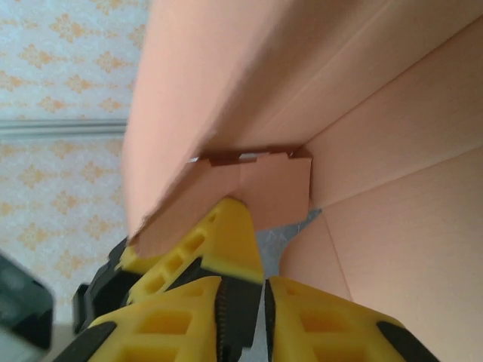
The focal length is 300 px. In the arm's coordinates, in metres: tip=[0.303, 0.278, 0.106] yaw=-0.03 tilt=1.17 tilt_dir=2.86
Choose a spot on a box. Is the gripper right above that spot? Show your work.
Box: at (392, 136)
Where the gripper would land: (433, 239)
Gap right in the image ~ -0.025 m
Gap up in the image ~ 0.043 m
Image right, in the arm's axes = (cos(yaw), sin(yaw)) = (cos(-0.03), sin(-0.03)) = (1.000, -0.030)
Image up, in the arm's axes = (-sin(yaw), cos(yaw)) = (0.030, 1.000)
Move = gap right * image right + gap up * image up = -0.025 * (1.000, -0.030) + 0.043 * (0.030, 1.000) = (-0.024, 0.044) m
Goal = tip + move = (0.303, 0.278) + (-0.024, 0.044) = (0.279, 0.322) m
Distance to move = sqrt((-0.024)**2 + 0.044**2) = 0.050 m
Lined up (within 0.02 m)? 0.050 >= 0.02, so no
